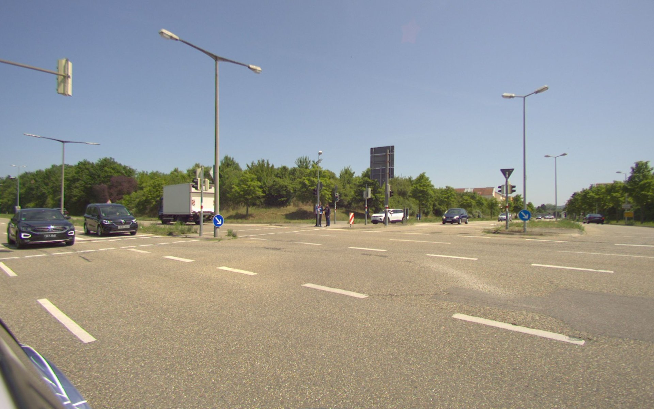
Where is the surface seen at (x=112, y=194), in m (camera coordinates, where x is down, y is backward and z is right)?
(-1.77, -67.64, -41.62)

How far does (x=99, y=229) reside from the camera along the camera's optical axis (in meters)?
18.4

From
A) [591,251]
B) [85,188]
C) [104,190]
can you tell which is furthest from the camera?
[85,188]

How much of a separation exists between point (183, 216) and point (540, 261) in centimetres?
2753

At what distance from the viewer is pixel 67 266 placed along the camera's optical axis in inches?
358

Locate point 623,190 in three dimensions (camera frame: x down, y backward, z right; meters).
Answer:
(-1.95, -51.59, 45.71)

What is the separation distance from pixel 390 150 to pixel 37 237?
23.9 meters

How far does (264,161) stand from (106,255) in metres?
43.0

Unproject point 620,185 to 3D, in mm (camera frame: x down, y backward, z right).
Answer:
(-2227, -43895, 38499)

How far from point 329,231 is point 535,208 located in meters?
11.6

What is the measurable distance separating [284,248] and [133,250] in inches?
220

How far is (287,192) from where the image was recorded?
4981 cm

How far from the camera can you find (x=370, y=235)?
18014 mm

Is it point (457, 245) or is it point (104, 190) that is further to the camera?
point (104, 190)

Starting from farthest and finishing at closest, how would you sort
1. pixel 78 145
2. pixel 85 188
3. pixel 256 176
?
pixel 85 188 → pixel 256 176 → pixel 78 145

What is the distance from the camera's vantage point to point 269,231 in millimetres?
22235

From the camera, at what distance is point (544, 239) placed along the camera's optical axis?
586 inches

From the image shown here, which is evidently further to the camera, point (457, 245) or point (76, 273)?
point (457, 245)

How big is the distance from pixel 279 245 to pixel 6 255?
9272mm

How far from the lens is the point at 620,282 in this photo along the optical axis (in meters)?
6.47

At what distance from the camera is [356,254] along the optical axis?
1070 cm

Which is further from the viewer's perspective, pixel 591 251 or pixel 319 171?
pixel 319 171

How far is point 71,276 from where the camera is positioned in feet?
24.9
